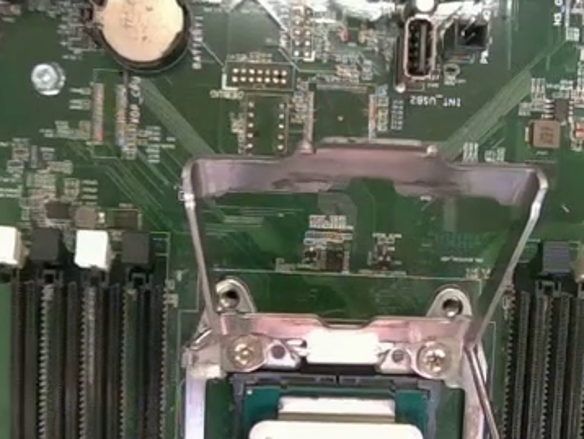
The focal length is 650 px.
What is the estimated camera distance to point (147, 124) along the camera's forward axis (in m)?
0.163

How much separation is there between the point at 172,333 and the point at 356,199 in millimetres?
57

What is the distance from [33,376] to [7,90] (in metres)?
0.072

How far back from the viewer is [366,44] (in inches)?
6.38

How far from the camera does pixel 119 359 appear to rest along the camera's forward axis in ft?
0.533

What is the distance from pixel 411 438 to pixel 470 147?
0.073 metres

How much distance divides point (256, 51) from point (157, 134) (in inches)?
1.27

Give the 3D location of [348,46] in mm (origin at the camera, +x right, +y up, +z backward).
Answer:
(14, 43, -162)

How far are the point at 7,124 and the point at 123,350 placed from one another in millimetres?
63

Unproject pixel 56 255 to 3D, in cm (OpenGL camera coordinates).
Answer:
(-5.3, -0.8, -14.8)

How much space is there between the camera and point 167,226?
0.164m

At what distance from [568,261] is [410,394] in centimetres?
5.0

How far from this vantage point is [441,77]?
16.2cm

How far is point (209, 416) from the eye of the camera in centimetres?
16.3

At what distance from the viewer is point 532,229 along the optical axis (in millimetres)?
164

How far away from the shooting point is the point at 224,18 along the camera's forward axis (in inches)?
6.39

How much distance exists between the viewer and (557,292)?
159mm

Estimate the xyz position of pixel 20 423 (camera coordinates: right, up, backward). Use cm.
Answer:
(-6.9, -5.2, -16.4)
